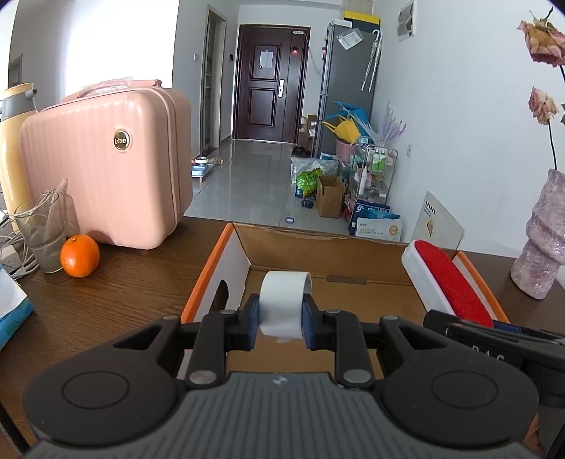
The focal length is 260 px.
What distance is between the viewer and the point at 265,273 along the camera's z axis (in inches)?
14.22

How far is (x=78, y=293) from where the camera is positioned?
0.278m

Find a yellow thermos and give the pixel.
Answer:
(11, 142)

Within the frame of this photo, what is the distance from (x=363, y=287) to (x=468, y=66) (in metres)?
1.227

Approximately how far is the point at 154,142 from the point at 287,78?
441.0 cm

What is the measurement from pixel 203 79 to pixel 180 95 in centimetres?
318.1

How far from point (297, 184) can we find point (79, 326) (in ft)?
7.671

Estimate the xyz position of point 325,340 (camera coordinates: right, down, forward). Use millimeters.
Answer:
(17, 39, 93)

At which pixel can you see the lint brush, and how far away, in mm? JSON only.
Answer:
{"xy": [448, 279], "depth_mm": 188}

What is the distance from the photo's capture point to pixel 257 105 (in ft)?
13.687

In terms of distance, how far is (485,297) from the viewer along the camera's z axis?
248mm

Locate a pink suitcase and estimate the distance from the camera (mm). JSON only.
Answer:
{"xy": [106, 165], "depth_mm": 287}

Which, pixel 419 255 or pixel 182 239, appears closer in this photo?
pixel 419 255

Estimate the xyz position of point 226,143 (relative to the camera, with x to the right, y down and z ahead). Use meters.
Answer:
(-0.903, -1.538, 4.164)

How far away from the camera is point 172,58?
1.933 m

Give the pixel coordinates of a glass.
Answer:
(45,233)

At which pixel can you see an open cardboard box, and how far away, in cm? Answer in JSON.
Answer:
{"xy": [353, 268], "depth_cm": 35.2}

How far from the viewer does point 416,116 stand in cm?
143.0

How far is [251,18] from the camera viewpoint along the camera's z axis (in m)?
3.297

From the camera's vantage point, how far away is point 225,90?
11.866 feet

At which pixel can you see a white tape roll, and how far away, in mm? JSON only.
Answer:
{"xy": [284, 299], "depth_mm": 130}

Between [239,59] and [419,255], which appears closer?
[419,255]

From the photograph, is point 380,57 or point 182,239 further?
point 380,57
